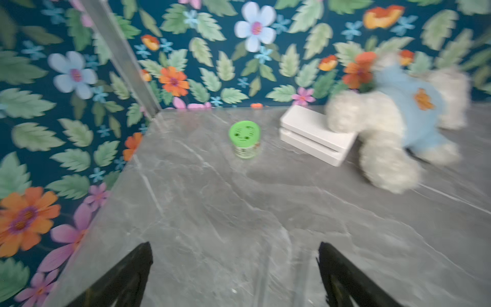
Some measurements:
From the end effector fingertips to the green-lidded jar at column 245, row 138 it is 284 mm.
